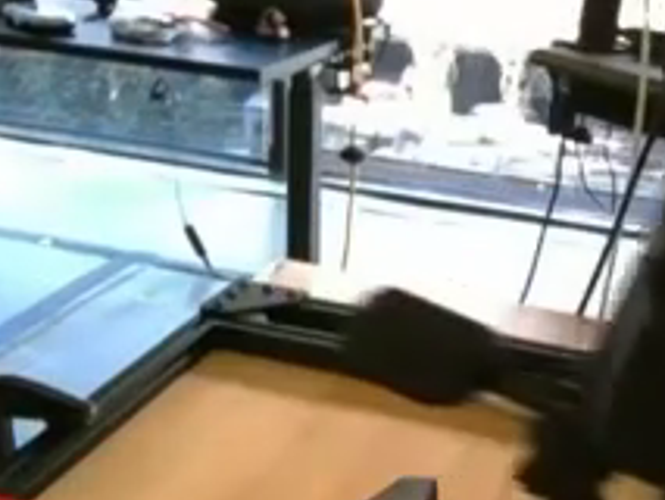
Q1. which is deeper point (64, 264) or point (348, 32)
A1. point (64, 264)

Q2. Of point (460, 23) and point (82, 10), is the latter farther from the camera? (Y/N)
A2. N

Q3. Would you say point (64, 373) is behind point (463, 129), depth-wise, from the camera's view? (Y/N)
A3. N

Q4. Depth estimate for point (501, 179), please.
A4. ~3.30 meters

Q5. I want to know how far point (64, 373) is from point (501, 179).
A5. ~1.55 meters

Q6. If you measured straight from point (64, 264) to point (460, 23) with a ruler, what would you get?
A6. ~1.37 meters

